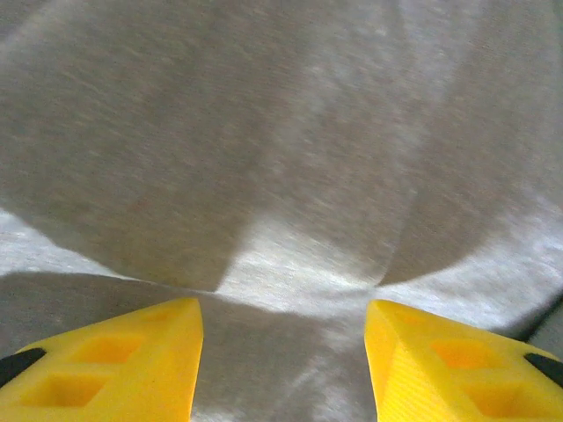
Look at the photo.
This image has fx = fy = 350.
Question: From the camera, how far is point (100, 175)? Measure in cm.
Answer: 7.7 centimetres

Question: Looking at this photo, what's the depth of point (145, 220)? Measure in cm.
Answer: 8.2 centimetres

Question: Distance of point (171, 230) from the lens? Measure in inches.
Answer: 3.4 inches

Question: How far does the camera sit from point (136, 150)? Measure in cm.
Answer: 7.8 centimetres

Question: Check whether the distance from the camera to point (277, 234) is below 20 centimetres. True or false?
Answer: True

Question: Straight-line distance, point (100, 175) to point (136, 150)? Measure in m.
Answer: 0.010 metres

